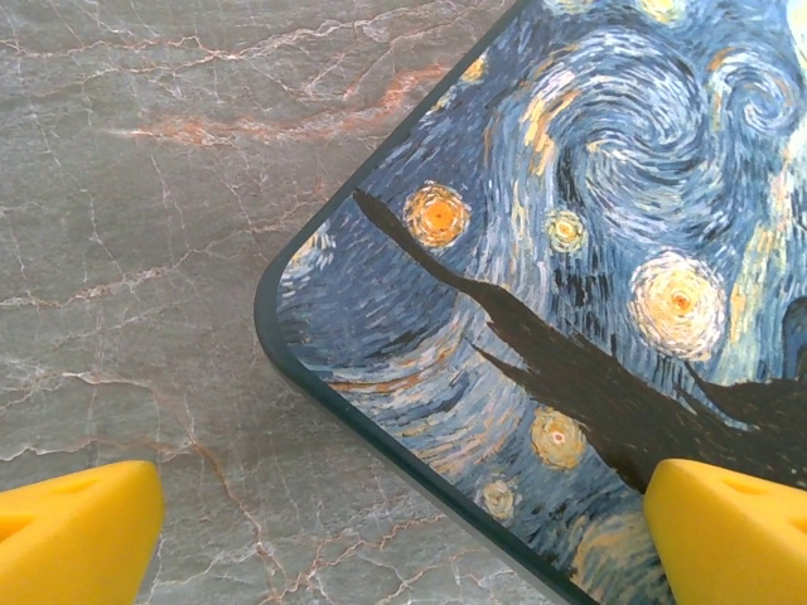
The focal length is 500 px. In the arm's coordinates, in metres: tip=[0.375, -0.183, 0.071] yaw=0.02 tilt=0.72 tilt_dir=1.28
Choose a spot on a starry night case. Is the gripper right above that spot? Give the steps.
Starry night case: at (545, 301)
Going straight down, the gripper lands at: (403, 487)
Offset right in the picture ~ 0.025 m
Offset up in the picture ~ 0.035 m
Picture right, in the arm's axes = (cos(yaw), sin(yaw)) = (cos(0.02), sin(0.02)) = (1.000, 0.020)
Picture up, in the arm's axes = (-sin(yaw), cos(yaw)) = (-0.020, 1.000)
Move = offset right * picture right + offset up * picture up = 0.025 * (1.000, 0.020) + 0.035 * (-0.020, 1.000) = (0.024, 0.036) m
Goal = tip + move = (0.375, -0.183) + (0.024, 0.036) = (0.399, -0.147) m
Distance to move = sqrt(0.024**2 + 0.036**2) = 0.043 m
Lined up (within 0.02 m)? 0.043 >= 0.02, so no
